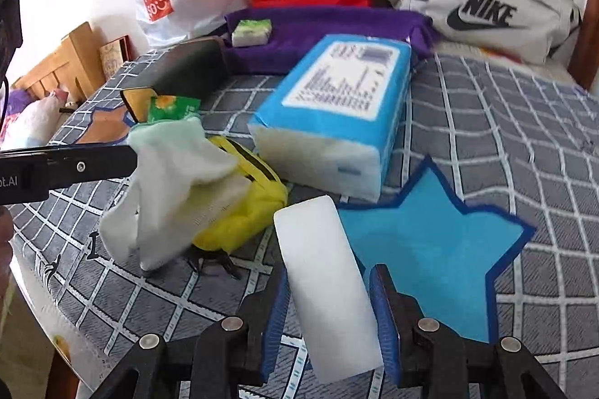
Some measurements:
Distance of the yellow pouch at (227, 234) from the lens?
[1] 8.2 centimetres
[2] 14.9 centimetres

[2]

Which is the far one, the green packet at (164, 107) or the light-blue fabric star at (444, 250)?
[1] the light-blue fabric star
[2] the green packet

[2]

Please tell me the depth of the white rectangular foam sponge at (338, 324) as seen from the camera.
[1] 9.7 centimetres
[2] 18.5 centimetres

[1]

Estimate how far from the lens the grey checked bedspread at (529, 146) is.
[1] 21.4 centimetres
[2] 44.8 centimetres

[1]

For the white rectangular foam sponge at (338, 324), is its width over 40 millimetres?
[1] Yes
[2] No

[2]

